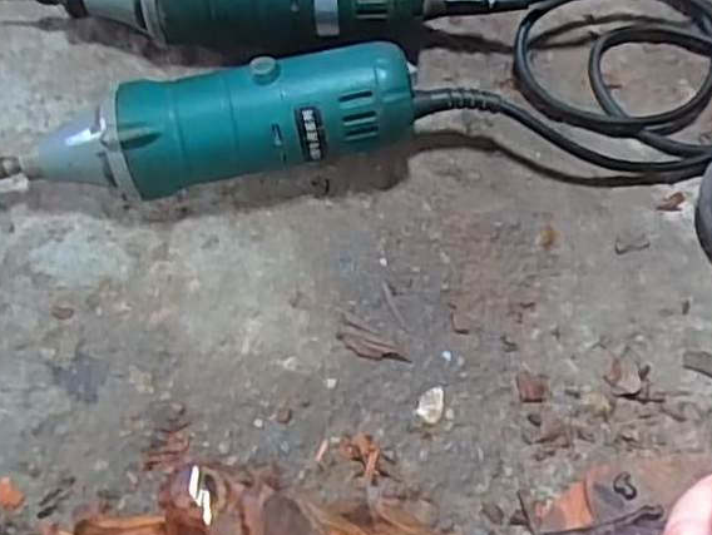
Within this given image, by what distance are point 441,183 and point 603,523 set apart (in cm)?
18.6

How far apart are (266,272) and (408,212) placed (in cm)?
8.0

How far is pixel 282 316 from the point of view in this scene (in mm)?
417

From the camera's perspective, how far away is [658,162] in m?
0.459

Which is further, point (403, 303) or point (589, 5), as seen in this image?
point (589, 5)

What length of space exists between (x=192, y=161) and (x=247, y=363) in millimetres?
101

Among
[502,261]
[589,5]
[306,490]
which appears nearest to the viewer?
[306,490]

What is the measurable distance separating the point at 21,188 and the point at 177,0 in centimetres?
12.6

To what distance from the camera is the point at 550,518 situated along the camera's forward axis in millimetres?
379

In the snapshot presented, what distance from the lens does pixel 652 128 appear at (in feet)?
1.548

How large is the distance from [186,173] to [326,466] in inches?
6.04

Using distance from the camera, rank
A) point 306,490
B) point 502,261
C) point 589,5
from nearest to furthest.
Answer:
point 306,490
point 502,261
point 589,5

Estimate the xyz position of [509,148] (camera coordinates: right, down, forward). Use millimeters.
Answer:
(84, -65, 458)

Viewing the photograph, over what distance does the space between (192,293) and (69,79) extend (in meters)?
0.146

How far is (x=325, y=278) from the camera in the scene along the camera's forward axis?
0.426 metres

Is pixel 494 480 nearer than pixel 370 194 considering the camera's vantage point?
Yes

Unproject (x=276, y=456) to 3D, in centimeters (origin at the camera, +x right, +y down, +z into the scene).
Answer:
(-3.6, 8.7, 39.1)

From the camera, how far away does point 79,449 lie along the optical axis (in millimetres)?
389

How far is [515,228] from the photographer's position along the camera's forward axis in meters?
0.438

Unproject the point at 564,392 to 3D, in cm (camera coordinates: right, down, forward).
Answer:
(10.1, 6.1, 41.0)

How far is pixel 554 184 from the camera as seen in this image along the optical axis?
1.495ft

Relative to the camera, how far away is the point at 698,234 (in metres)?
0.452

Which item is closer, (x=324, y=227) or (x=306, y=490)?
(x=306, y=490)
